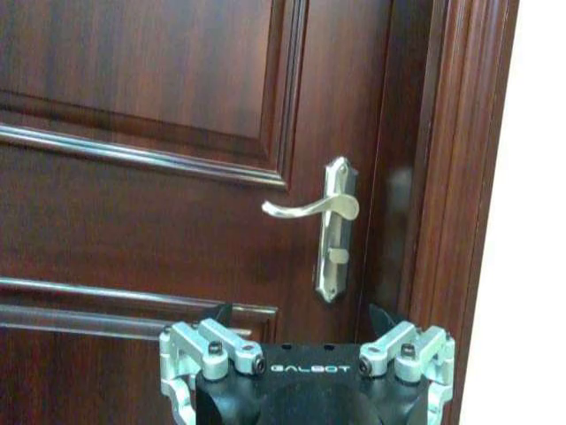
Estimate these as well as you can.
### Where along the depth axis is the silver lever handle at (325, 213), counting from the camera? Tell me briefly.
15.0 inches from the camera.

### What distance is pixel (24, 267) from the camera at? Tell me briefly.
The depth is 13.9 inches.

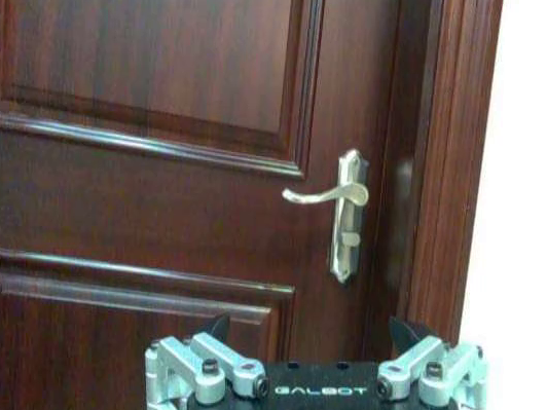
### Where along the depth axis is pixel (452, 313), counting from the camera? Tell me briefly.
15.3 inches from the camera.

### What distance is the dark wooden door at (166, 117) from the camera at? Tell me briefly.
The depth is 18.8 inches.

